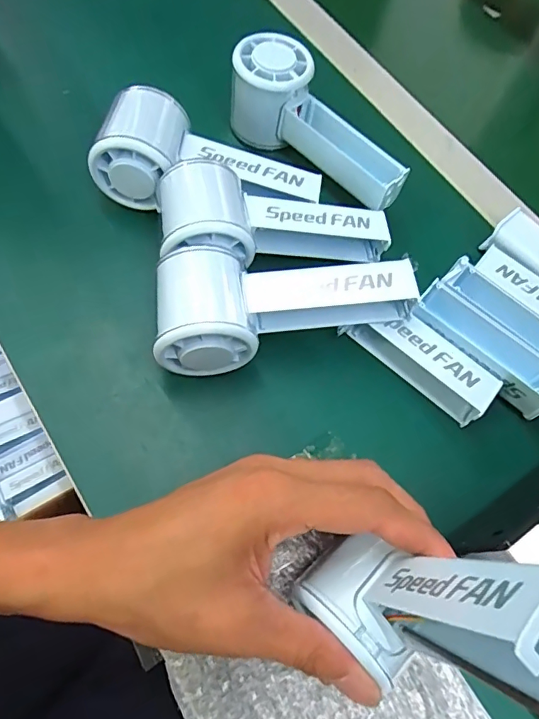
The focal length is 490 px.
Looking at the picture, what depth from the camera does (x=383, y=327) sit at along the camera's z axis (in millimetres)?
302

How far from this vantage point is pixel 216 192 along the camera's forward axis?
30.5cm

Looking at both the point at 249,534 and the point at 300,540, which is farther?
the point at 300,540

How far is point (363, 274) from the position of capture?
28.3 centimetres

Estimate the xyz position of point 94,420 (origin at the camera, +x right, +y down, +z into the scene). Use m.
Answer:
(-0.101, 0.035, 0.282)

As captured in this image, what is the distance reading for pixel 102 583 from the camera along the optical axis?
7.85 inches

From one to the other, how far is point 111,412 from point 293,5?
0.64 metres

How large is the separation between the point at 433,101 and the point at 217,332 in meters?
1.94

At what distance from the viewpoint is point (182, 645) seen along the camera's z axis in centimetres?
19.5

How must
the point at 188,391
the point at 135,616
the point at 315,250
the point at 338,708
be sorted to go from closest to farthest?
the point at 135,616 → the point at 338,708 → the point at 188,391 → the point at 315,250

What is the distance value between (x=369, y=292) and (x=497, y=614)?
167mm

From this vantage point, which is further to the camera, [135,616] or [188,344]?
[188,344]

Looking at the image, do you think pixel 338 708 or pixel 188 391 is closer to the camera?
pixel 338 708

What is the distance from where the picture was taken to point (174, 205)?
0.32m

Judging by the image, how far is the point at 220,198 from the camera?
305 millimetres

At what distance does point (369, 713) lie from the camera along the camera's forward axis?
0.781ft

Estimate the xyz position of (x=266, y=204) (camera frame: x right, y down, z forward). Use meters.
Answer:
(-0.002, -0.100, 0.319)

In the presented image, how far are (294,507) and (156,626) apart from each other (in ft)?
0.23

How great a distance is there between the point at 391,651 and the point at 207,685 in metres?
0.09

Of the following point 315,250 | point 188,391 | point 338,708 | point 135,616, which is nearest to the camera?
point 135,616

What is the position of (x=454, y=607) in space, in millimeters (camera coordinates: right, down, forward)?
(75, 100, 198)

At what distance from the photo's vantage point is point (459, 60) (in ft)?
5.11

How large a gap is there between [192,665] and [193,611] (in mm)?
67
